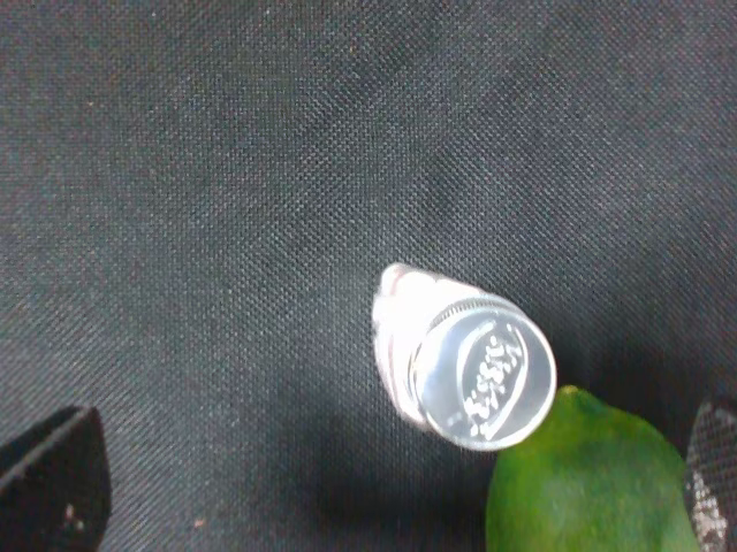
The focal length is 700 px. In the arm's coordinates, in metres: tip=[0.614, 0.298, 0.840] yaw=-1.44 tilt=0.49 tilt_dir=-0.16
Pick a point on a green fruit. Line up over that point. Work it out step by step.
Green fruit: pixel (592, 483)
Going straight down, the gripper lands at: (340, 394)
Error right in the picture ≈ 0.052 m
Error up in the picture ≈ -0.016 m
Picture right, in the arm's axes = (cos(yaw), sin(yaw)) = (cos(-1.44), sin(-1.44)) = (0.130, -0.991)
Picture up, in the arm's axes = (-sin(yaw), cos(yaw)) = (0.991, 0.130)
Move = error right × picture right + error up × picture up = 0.052 × (0.130, -0.991) + (-0.016) × (0.991, 0.130) = (-0.009, -0.054) m
Target = tip + move = (0.614, 0.298) + (-0.009, -0.054) = (0.605, 0.244) m
Length of the move = √((-0.009)² + (-0.054)²) = 0.055 m
Already lined up (within 0.02 m)? 0.055 ≥ 0.02, so no
